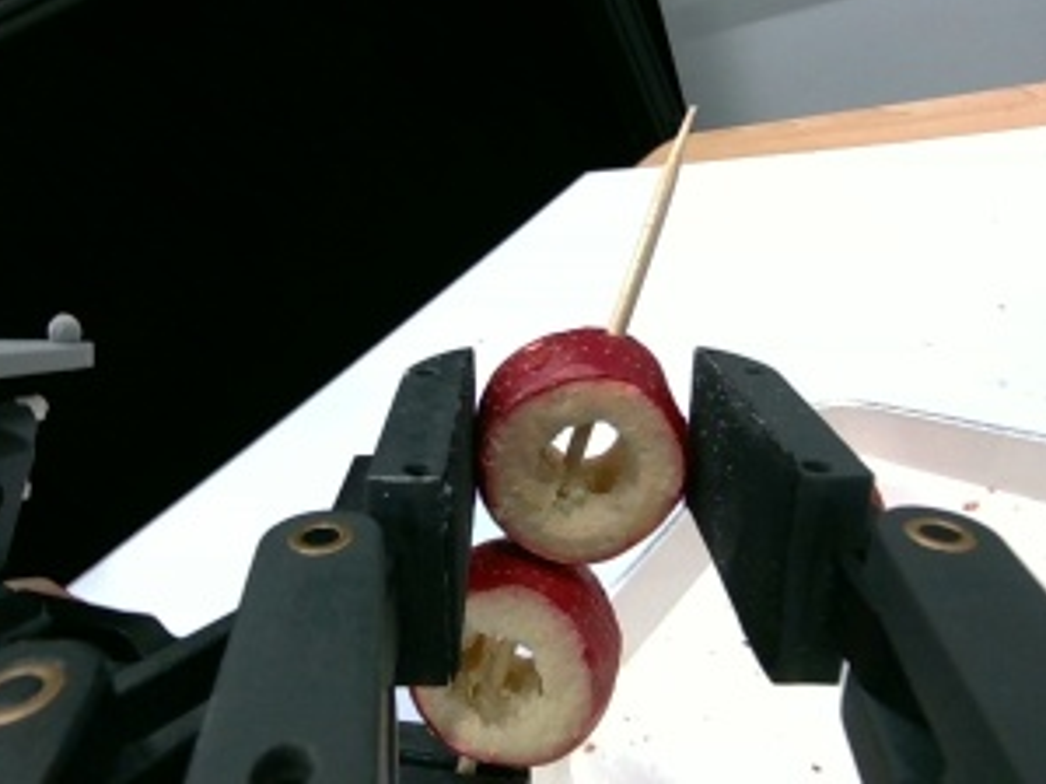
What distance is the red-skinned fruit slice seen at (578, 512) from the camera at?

8.4 centimetres

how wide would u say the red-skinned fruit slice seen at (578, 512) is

2.2 centimetres

